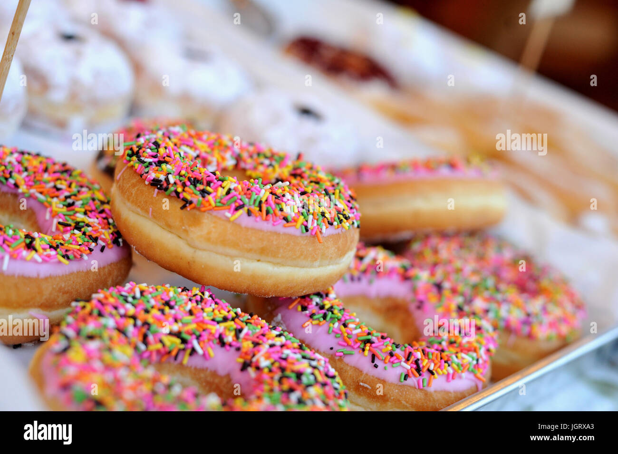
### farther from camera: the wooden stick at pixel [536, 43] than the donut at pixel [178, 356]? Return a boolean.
true

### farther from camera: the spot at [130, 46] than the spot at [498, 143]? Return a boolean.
false

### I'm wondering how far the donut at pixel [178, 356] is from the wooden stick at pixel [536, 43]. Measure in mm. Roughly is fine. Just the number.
393

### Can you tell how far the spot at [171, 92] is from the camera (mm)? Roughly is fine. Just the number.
397

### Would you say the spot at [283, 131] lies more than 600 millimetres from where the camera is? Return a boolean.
false

